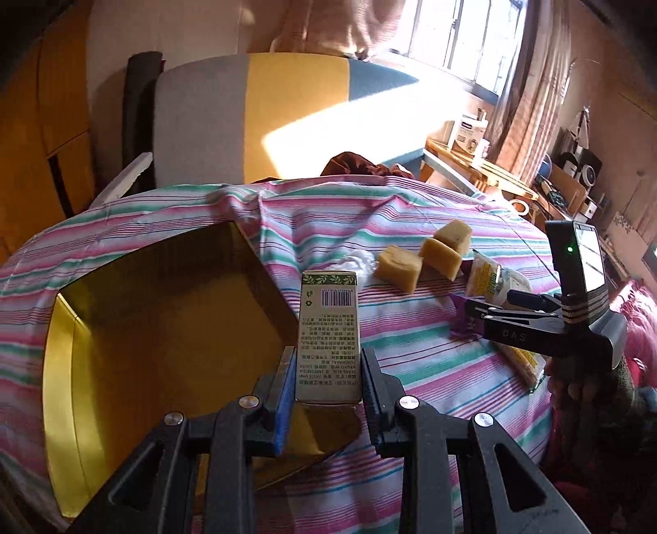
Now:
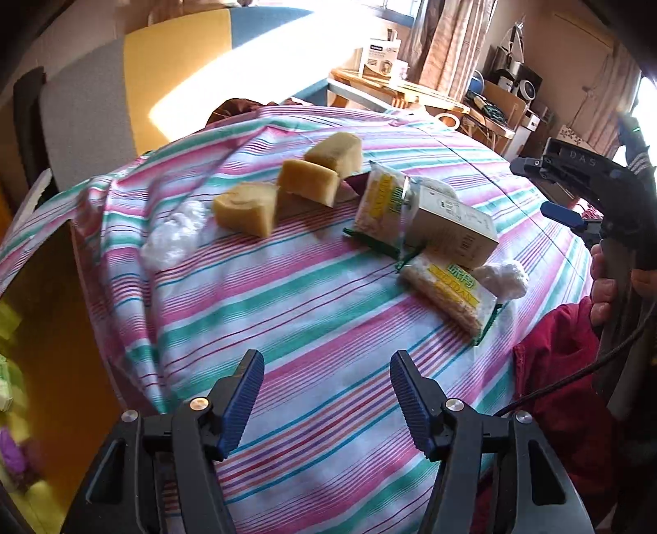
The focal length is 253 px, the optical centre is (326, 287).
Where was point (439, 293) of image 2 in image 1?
[514, 354]
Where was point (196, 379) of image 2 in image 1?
hidden
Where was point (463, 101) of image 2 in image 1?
[532, 185]
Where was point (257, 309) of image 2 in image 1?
[406, 344]
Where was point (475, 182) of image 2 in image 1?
[540, 274]
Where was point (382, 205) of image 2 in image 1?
[483, 287]
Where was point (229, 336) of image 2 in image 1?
[390, 358]
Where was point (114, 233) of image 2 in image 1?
[275, 249]
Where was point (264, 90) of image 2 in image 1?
[369, 146]
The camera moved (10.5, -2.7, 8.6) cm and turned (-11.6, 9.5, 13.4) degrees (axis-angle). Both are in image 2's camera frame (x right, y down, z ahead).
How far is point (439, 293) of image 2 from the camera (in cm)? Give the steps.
Match in image 1: (514, 354)
Lens distortion: too large to triangulate
Estimated depth ≈ 21.1 cm
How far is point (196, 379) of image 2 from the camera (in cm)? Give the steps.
Match in image 1: hidden, so can't triangulate
Estimated depth ≈ 15.2 cm
